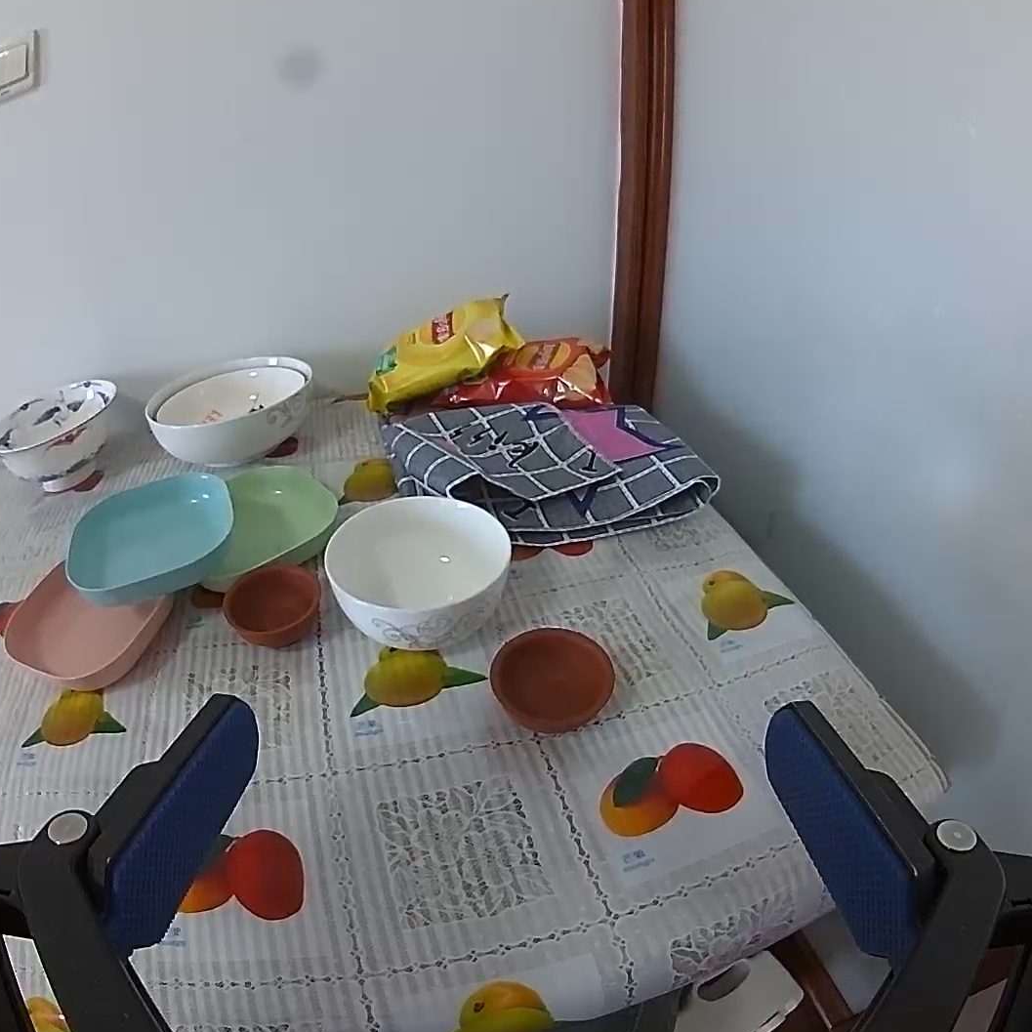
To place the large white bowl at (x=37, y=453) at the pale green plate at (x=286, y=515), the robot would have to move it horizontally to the right in the image.
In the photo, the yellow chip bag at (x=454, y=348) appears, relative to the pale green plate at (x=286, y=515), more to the right.
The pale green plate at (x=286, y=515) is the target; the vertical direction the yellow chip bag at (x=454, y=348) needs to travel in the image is down.
